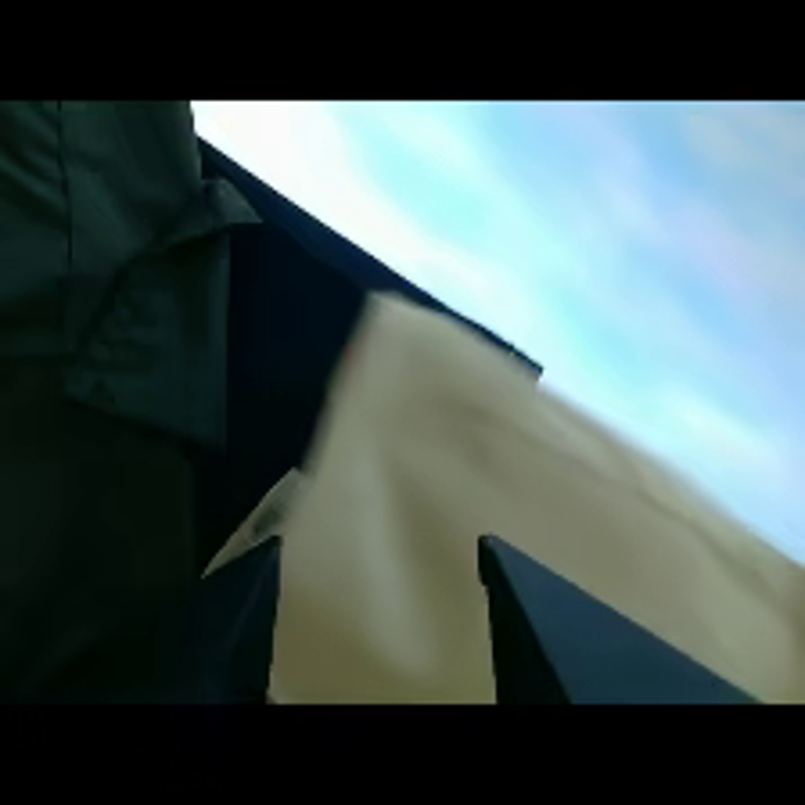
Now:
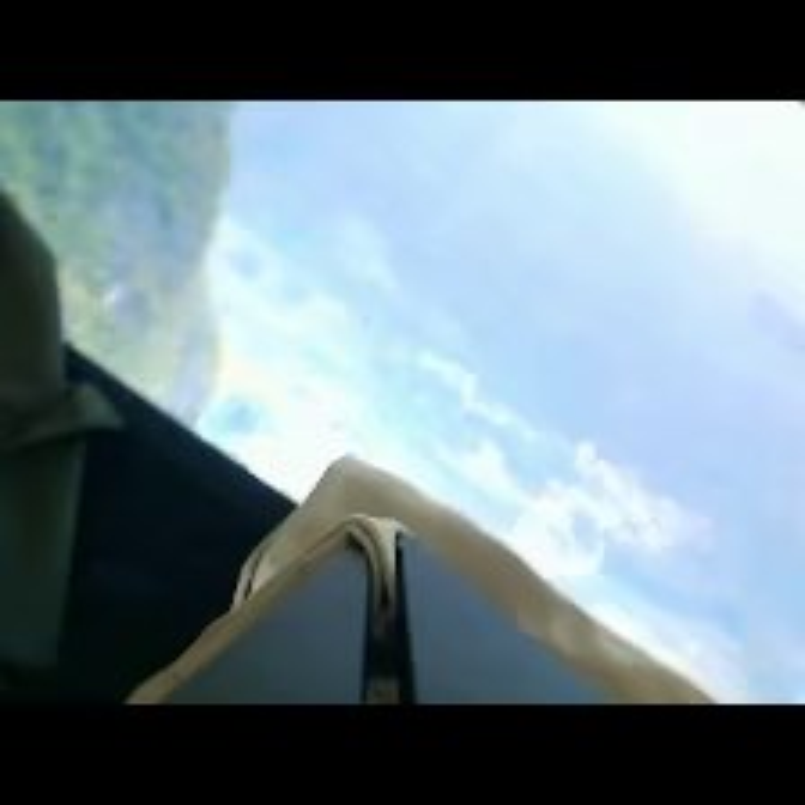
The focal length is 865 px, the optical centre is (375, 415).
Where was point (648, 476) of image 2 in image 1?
[775, 251]
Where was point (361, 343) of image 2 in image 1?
[482, 124]
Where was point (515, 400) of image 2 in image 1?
[640, 177]
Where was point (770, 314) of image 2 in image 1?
out of view
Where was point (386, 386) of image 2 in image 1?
[508, 169]
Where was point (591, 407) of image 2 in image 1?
[719, 181]
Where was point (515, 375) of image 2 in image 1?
[641, 150]
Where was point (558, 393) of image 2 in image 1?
[686, 167]
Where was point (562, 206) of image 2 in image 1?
out of view
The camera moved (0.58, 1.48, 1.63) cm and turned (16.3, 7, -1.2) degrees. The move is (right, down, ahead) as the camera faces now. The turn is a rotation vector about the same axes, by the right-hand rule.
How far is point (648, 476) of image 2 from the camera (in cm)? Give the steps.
Same point in image 1: (775, 251)
Lens distortion: small
Corrected for the turn = (775, 251) rotated by (-16.3, -7, 1.2) degrees = (649, 508)
Parallax in y = 508 − 476 = 32 px
Pixels from centre = 508 − 415 = 93 px
Depth = (focal length × move down − pixels from centre × move ahead) ÷ parallax = (865 × 1.48 − 93 × 1.63) ÷ 32 = (1280.2 − 151.59) ÷ 32 = 1128.61 ÷ 32 = 35.3 cm
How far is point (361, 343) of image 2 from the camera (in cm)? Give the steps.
Same point in image 1: (482, 124)
Lens distortion: small
Corrected for the turn = (482, 124) rotated by (-16.3, -7, 1.2) degrees = (376, 383)
Parallax in y = 383 − 343 = 40 px
Pixels from centre = 383 − 415 = -32 px
Depth = (focal length × move down − pixels from centre × move ahead) ÷ parallax = (865 × 1.48 − (-32) × 1.63) ÷ 40 = (1280.2 − (-52.16)) ÷ 40 = 1332.36 ÷ 40 = 33.3 cm
